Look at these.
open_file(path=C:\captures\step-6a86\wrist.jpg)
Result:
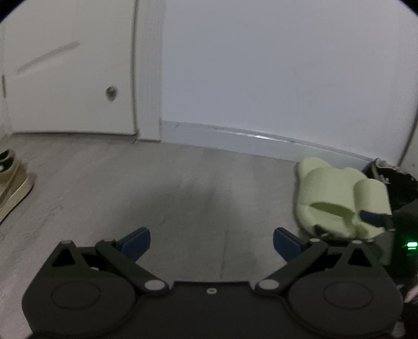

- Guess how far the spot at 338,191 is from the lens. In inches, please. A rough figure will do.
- around 11 inches
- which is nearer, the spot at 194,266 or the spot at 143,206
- the spot at 194,266
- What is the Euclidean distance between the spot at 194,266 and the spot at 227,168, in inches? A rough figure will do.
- around 9 inches
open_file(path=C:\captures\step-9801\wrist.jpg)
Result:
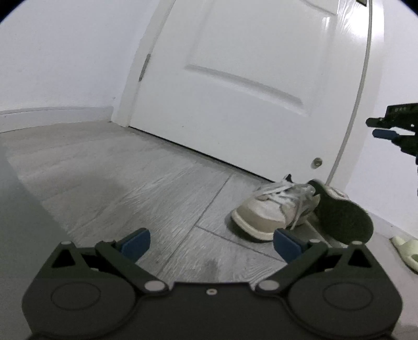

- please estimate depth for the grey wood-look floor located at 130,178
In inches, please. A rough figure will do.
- around 15 inches
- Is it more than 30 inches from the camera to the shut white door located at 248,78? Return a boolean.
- false
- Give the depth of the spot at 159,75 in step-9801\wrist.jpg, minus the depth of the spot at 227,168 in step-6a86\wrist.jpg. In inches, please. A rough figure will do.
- 9 inches
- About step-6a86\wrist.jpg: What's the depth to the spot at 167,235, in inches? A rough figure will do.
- around 10 inches
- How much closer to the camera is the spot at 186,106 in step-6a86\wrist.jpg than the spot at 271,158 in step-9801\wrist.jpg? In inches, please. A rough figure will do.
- 7 inches
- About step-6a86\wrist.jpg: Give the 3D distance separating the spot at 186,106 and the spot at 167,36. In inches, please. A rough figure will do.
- around 7 inches
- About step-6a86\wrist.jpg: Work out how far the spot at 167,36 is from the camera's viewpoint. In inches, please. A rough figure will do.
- around 13 inches
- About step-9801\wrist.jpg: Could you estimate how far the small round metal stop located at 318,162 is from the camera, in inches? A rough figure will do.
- around 23 inches
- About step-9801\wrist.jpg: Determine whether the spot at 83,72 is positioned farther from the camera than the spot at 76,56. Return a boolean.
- true
